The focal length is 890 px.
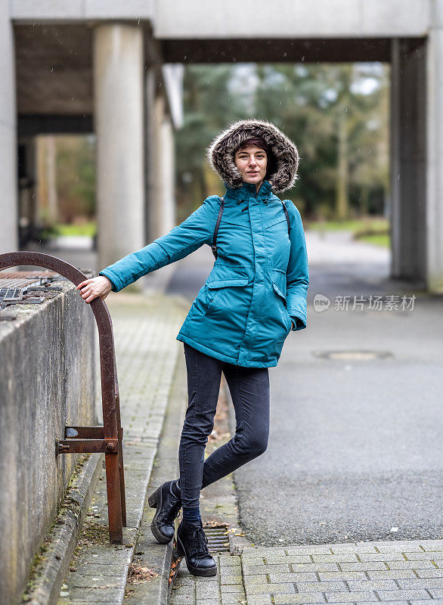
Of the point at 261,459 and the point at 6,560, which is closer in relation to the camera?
the point at 6,560

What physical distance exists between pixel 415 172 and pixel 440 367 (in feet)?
36.6

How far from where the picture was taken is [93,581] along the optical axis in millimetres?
3662

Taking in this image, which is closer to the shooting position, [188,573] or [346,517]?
[188,573]

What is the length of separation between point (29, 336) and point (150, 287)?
1575 centimetres

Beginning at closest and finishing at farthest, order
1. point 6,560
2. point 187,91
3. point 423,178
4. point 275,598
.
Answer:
point 6,560, point 275,598, point 423,178, point 187,91

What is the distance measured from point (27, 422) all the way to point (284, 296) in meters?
1.32

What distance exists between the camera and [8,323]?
3.10m

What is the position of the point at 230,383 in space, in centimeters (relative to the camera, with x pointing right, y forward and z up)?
(4, 407, -37)

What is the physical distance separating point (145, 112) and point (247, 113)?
39724 mm

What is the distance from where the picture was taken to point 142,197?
17156mm

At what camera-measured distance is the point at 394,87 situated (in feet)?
66.7

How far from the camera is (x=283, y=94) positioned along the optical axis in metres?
63.8

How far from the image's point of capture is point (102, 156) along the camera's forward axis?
663 inches

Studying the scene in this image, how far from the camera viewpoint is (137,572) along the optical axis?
3.90 metres

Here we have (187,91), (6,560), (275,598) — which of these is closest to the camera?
(6,560)

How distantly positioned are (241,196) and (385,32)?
14.0m

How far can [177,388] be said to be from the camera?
8477mm

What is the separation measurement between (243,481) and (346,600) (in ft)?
6.68

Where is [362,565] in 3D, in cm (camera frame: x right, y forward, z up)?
(65, 410, -121)

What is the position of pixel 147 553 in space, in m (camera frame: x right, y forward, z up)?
(-0.35, 4.13, -1.17)

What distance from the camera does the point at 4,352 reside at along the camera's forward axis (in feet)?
9.43

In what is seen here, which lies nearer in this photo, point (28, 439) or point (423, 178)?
point (28, 439)
